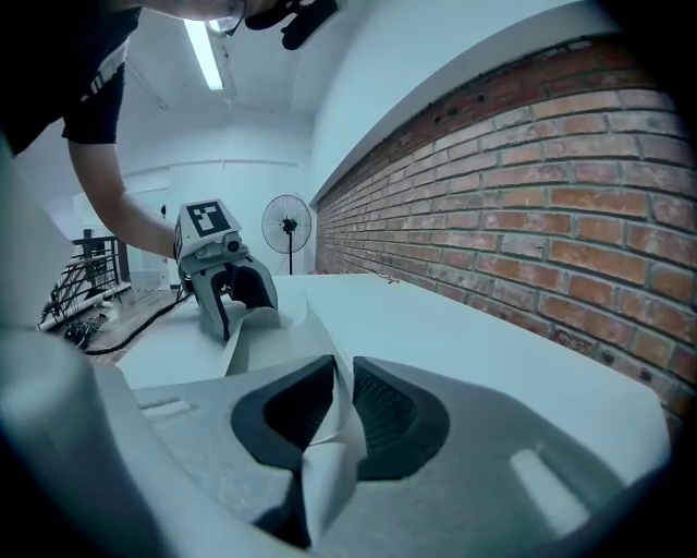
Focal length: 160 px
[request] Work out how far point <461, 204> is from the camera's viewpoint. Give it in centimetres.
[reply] 45.3 centimetres
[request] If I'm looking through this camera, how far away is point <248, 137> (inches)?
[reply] 79.8 inches
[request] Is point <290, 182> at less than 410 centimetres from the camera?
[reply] yep
